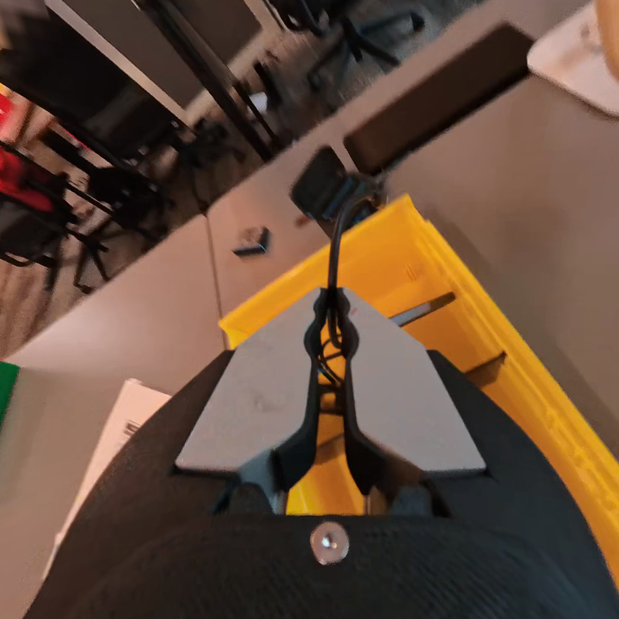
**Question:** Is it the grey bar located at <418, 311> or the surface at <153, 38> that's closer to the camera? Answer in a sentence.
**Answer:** Measured from the camera, the closer of the grey bar located at <418, 311> and the surface at <153, 38> is the grey bar located at <418, 311>.

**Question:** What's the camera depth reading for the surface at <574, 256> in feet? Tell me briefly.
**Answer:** The surface at <574, 256> sits 0.9 ft from the camera.

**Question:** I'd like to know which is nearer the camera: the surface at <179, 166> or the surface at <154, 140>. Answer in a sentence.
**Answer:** Between the surface at <179, 166> and the surface at <154, 140>, the one closer to the camera is the surface at <154, 140>.

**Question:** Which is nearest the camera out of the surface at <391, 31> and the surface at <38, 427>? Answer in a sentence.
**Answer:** Looking at the surface at <391, 31> and the surface at <38, 427>, the camera sits closer to the surface at <38, 427>.

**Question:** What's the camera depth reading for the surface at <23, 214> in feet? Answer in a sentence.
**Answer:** Measured from the camera, the surface at <23, 214> is 6.3 ft away.

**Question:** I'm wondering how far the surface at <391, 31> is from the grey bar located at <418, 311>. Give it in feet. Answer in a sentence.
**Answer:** The straight-line distance between the grey bar located at <418, 311> and the surface at <391, 31> is 7.4 ft.

